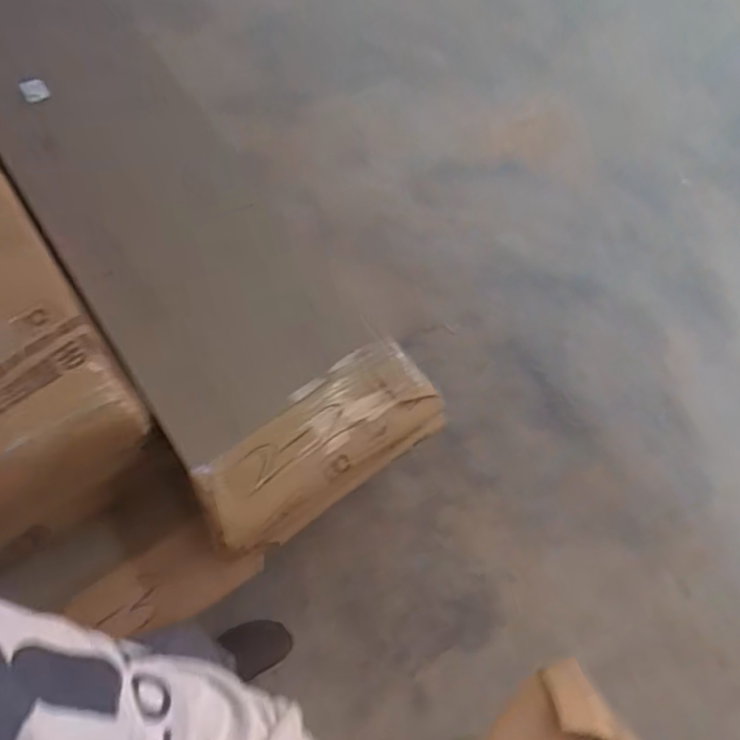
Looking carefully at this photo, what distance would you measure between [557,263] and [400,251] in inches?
15.69

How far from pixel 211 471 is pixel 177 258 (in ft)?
1.21

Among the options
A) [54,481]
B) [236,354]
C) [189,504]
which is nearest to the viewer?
[54,481]

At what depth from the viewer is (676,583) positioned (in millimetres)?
1268

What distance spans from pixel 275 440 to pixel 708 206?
4.370 feet

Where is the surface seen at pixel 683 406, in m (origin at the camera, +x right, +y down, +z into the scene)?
(0.715, 0.084, 1.454)

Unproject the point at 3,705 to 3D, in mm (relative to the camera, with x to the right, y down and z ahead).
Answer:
(-132, 121, 230)

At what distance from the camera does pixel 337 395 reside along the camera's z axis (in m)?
1.04

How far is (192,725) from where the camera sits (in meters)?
0.29

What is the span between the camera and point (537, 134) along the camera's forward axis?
1.77m

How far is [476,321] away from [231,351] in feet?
1.96

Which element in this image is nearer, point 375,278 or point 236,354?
point 236,354

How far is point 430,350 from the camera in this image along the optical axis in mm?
1473

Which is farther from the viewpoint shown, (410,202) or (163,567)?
(410,202)

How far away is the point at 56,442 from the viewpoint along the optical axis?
0.96 meters

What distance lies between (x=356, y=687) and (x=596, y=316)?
0.99 m

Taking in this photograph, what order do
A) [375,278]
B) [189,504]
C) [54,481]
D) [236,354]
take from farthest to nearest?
[375,278] > [236,354] > [189,504] > [54,481]

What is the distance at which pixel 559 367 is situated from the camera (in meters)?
1.50

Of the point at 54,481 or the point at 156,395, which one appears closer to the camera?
the point at 54,481

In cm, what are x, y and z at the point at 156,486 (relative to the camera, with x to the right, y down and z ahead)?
(-38.4, 20.9, 115.0)

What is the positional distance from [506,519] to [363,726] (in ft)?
1.60

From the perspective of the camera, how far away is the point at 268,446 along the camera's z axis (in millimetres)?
998

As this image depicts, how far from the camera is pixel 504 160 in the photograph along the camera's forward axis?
5.733 ft
